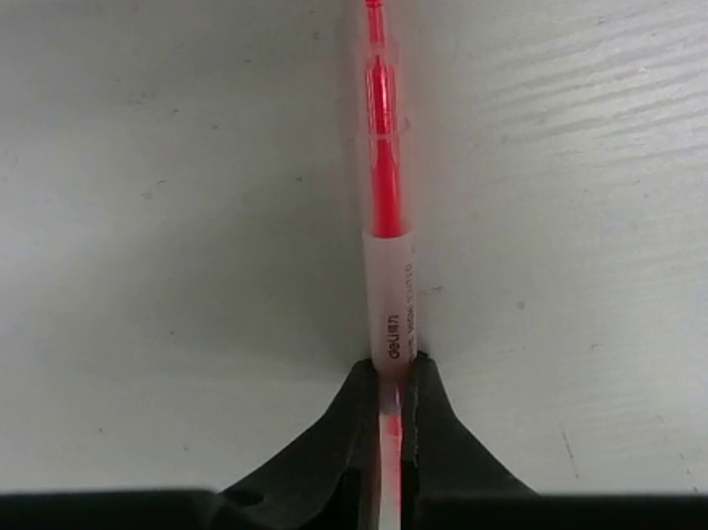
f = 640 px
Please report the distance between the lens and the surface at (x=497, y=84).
0.108m

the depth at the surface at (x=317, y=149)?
0.117m

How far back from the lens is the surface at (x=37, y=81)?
0.114m

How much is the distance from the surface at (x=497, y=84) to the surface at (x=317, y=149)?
0.034m

